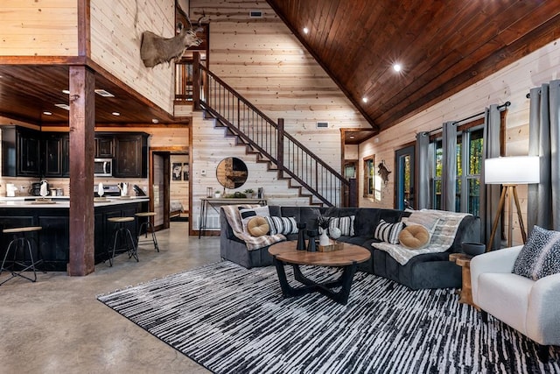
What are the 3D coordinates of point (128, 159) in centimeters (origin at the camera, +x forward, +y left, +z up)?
(766, 362, 65)

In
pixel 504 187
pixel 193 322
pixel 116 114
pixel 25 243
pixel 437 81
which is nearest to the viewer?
pixel 193 322

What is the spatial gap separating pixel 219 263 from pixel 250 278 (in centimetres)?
94

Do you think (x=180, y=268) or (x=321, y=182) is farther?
(x=321, y=182)

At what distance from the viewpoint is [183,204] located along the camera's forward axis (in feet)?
37.2

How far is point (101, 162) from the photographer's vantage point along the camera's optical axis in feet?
24.9

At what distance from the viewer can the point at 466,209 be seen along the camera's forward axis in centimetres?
442

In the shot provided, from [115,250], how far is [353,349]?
416 centimetres

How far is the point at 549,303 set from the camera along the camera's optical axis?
2.04 m

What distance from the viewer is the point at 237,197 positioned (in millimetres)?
7082

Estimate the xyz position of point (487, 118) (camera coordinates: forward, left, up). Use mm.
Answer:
(3795, -2451, 805)

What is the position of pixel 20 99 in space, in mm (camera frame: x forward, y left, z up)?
(5754, 4639, 1565)

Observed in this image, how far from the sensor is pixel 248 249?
444 centimetres

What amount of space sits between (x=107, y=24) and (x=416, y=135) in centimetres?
527

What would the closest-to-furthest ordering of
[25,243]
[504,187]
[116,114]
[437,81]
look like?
[504,187] → [25,243] → [437,81] → [116,114]

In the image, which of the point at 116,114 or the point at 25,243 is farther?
the point at 116,114

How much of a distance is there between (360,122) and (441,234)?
15.7ft

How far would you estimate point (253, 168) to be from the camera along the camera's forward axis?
296 inches

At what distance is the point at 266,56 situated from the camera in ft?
26.8

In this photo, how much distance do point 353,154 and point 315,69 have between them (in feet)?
13.1

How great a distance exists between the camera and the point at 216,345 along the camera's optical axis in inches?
91.7

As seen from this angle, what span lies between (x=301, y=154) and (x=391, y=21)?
3929 mm

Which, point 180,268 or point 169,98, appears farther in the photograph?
point 169,98
